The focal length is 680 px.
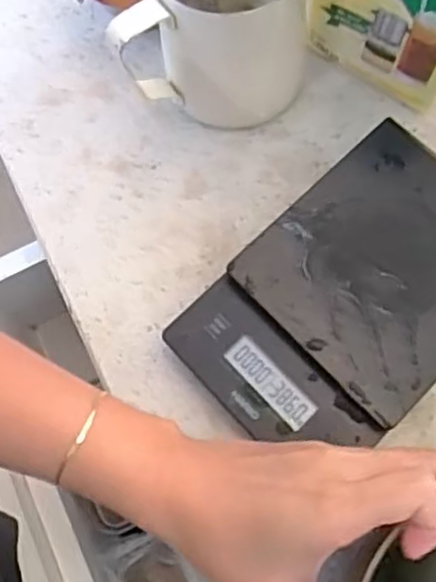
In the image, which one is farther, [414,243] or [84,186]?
[84,186]

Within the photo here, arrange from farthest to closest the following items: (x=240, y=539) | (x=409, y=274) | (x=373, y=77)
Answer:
(x=373, y=77) > (x=409, y=274) > (x=240, y=539)

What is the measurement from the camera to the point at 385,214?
38.1 cm

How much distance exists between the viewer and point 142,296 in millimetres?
401

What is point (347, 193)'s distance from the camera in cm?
38.4

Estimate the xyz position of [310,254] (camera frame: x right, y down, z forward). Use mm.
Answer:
(51, -21, 374)

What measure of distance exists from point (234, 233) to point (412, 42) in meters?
0.152

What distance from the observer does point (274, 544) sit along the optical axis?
11.36 inches

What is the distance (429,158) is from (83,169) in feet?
0.697

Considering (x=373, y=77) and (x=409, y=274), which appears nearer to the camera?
(x=409, y=274)

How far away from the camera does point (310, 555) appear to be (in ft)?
0.936

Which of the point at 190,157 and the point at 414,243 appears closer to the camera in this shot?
the point at 414,243

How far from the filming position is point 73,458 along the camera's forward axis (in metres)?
0.297

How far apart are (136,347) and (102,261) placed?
0.186ft

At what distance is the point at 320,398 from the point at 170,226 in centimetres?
13.5

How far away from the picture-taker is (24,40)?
0.452 metres

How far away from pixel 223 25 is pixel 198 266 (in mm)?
142

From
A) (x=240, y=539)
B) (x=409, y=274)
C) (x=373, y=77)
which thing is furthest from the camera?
(x=373, y=77)

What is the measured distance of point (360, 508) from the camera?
0.280 metres

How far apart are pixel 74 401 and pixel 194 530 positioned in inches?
2.91

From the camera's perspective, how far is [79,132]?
43.0 centimetres

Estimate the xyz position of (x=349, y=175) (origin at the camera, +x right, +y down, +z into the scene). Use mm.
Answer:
(77, -67, 387)

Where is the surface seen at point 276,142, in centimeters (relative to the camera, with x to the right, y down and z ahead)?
(3.7, -9.5, 42.4)
